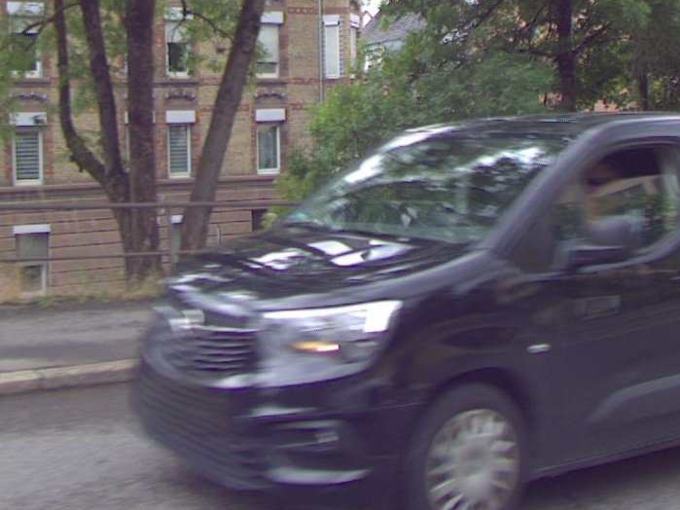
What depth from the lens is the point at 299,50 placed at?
32.7m

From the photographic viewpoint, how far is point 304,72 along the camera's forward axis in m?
33.0

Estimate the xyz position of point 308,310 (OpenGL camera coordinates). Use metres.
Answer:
(-0.15, -0.24, -4.38)

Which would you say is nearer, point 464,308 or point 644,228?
point 464,308

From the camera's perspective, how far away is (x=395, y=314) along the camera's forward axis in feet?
13.9

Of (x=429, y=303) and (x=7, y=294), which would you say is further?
(x=7, y=294)

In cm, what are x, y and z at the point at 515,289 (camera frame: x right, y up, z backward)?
(73, -13, -417)

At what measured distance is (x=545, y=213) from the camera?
6.40m

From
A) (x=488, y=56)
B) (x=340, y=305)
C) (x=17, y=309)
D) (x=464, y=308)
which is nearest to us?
(x=464, y=308)

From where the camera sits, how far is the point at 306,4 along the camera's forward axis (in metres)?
32.7

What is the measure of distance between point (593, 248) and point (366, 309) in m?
1.10

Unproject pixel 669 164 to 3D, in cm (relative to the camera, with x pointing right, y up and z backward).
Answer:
(178, 48, -540)

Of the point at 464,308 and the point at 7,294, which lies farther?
the point at 7,294

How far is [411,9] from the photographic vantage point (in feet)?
64.2

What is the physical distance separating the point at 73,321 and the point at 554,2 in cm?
1402

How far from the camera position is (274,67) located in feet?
106

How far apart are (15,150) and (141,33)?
18.4 meters

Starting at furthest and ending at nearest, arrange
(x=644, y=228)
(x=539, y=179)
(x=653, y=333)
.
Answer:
(x=539, y=179), (x=644, y=228), (x=653, y=333)

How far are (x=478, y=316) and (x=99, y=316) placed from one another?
15.3 ft

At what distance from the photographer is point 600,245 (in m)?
4.43

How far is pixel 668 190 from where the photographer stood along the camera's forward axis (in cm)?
537

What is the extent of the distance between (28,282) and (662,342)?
229 inches

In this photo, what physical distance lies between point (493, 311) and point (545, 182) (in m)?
2.42
